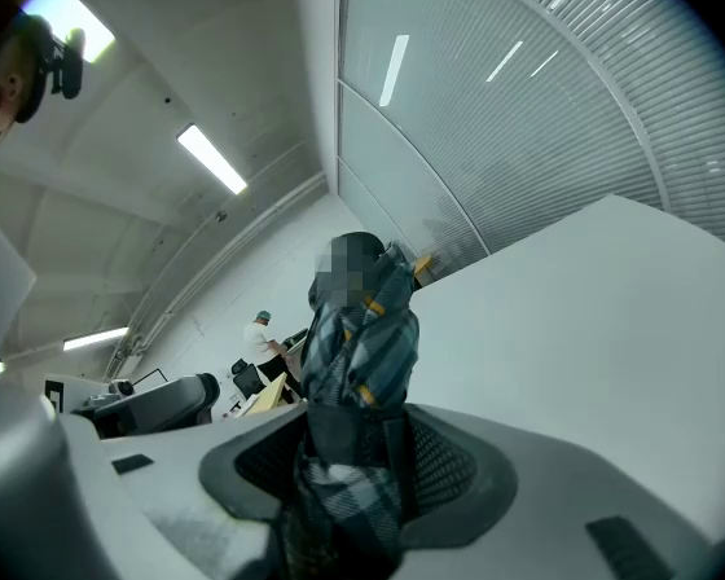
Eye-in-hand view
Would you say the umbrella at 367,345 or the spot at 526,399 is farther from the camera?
the spot at 526,399

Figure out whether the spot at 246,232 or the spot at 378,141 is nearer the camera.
the spot at 378,141

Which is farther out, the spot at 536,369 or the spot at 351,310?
the spot at 536,369

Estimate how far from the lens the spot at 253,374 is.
268.0 cm

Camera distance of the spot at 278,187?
316.3 cm

